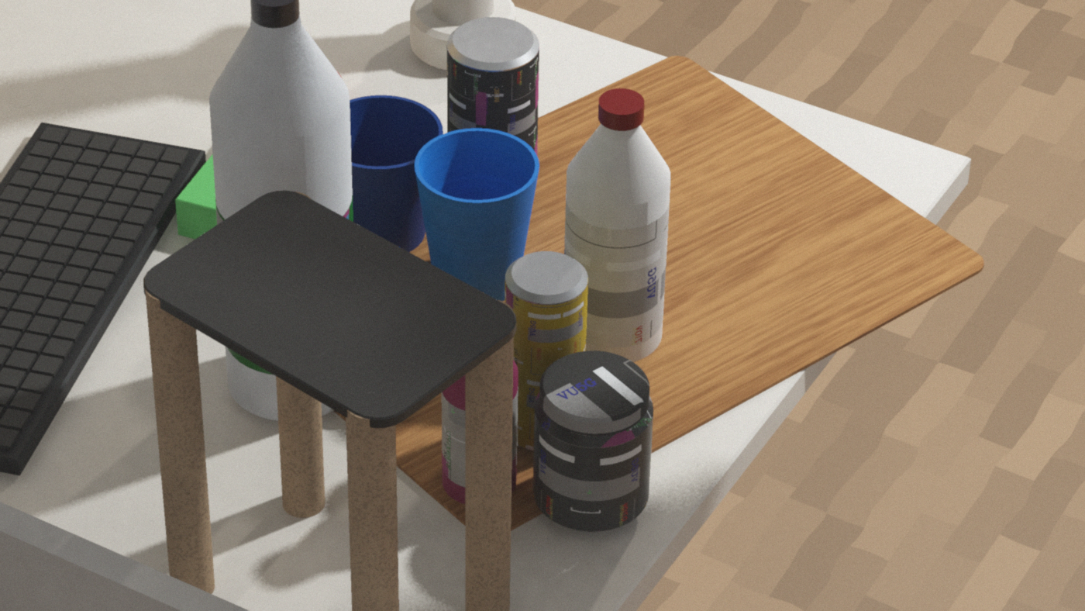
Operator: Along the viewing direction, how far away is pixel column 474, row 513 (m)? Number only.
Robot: 1.79
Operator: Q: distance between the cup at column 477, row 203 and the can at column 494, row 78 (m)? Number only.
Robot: 0.13
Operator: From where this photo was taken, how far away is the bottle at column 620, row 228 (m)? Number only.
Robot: 1.97
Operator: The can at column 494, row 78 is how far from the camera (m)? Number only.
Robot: 2.12
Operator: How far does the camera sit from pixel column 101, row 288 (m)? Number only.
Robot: 2.08
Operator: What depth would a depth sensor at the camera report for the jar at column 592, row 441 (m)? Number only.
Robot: 1.87
